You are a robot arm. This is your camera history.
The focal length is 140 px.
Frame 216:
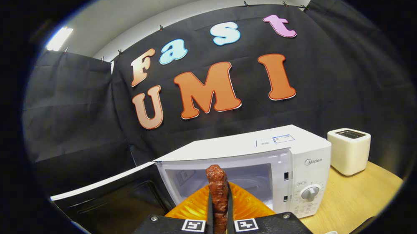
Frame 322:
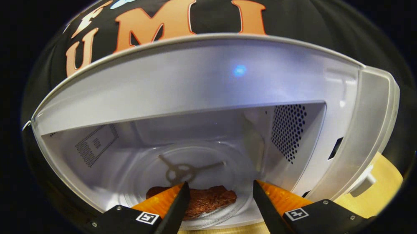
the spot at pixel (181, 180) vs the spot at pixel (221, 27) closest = The spot at pixel (181, 180).
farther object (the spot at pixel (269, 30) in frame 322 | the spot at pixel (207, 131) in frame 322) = The spot at pixel (269, 30) in frame 322.
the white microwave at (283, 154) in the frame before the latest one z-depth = 22.1 centimeters.
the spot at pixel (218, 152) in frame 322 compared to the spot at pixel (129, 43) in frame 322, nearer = The spot at pixel (218, 152) in frame 322.
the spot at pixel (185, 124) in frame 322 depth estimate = 34.6 centimeters.
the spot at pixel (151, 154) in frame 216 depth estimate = 93.2 centimeters.
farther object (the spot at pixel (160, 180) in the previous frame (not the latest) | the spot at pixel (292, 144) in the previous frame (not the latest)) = The spot at pixel (160, 180) in the previous frame (not the latest).
